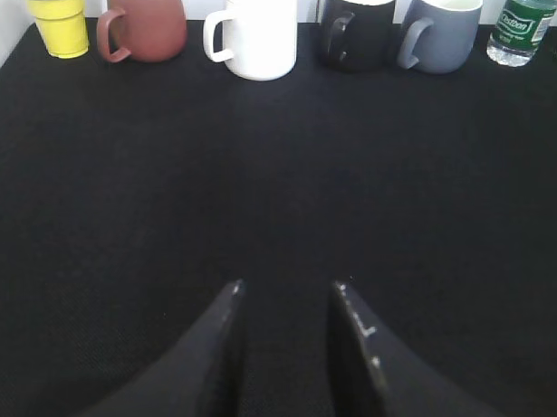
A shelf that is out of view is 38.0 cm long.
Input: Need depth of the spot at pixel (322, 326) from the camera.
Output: 318 mm
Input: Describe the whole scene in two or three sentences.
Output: A row of drinkware stands along the far edge of a black surface, seen from above. From left to right there is a yellow cup-like object, a reddish-brown mug, a white mug, a black mug, a grey-blue mug and a green container. The rest of the surface is empty, and two dark gripper fingers reach in from the bottom of the photo.
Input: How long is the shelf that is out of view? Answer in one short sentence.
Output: The shelf is 38.0 cm long.
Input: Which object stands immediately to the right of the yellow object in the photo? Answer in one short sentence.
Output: A reddish-brown mug stands immediately to the right of the yellow object.
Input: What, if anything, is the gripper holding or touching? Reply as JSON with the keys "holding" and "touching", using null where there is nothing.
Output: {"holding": null, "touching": null}
